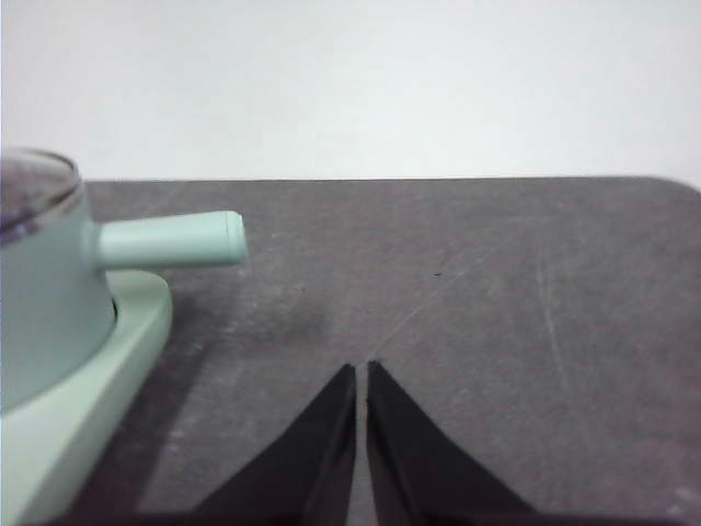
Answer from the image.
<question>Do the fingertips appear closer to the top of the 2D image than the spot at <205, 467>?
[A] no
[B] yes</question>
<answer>[B]</answer>
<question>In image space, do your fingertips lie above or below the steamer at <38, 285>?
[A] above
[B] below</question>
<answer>[B]</answer>
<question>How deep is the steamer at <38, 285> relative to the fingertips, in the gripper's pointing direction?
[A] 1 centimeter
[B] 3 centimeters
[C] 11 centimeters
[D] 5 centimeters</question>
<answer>[C]</answer>
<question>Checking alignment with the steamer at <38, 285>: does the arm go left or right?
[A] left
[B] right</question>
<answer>[A]</answer>
